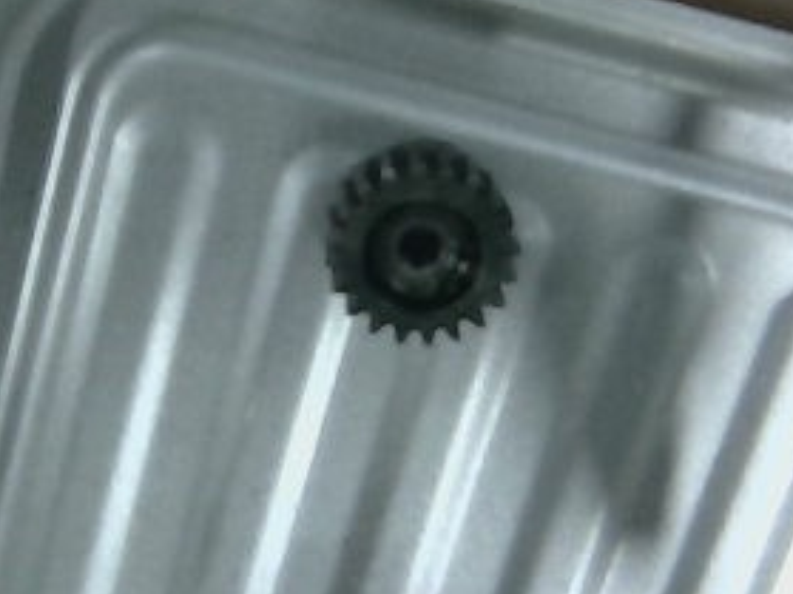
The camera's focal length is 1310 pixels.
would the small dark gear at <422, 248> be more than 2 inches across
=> No
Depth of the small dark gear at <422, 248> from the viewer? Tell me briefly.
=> About 5.8 inches.
